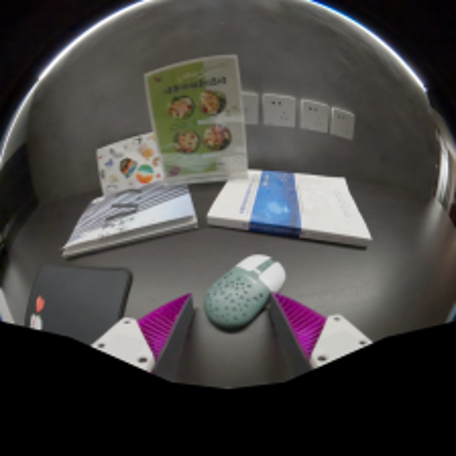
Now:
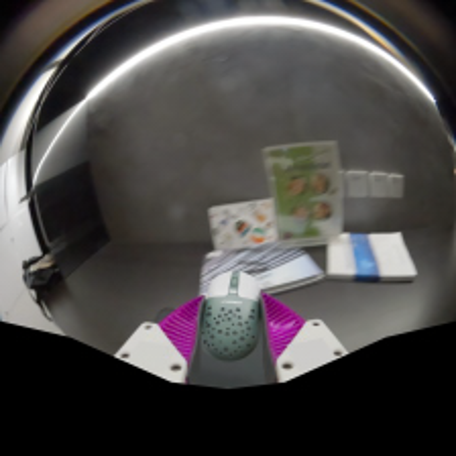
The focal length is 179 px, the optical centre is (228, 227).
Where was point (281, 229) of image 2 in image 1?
[167, 163]
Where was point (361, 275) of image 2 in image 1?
[261, 224]
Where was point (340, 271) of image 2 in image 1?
[227, 215]
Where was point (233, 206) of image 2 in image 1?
[119, 144]
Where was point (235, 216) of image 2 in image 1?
[120, 155]
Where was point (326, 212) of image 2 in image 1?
[222, 139]
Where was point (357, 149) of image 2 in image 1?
[280, 71]
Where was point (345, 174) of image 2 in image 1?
[259, 97]
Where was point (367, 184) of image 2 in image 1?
[295, 112]
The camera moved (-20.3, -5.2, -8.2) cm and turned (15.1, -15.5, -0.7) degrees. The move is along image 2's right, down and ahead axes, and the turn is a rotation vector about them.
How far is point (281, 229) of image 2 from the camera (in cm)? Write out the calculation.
Match in image 1: (167, 163)
Lens distortion: too large to triangulate
Estimated depth ≈ 54.5 cm
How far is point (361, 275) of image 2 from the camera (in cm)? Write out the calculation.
Match in image 1: (261, 224)
Lens distortion: too large to triangulate
Estimated depth ≈ 33.5 cm
